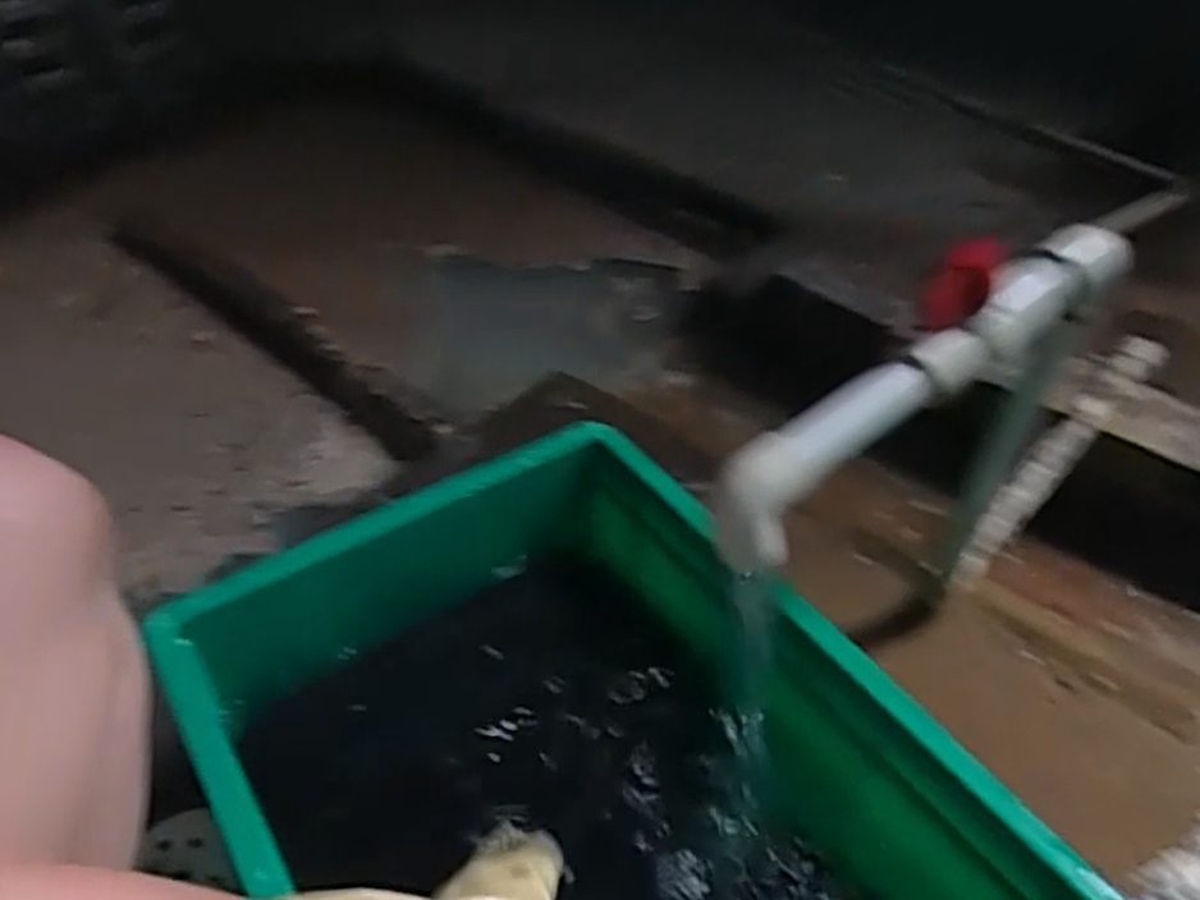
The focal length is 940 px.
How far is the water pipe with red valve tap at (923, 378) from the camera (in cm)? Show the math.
Opposite edges: (715, 546), (1133, 257)
Physical size ≈ 26.3 cm
Apparent size = √((1133 - 715)² + (546 - 257)²) = 508 px
Depth = focal length × physical size / apparent size = 940 × 26.3 / 508 = 48.7 cm
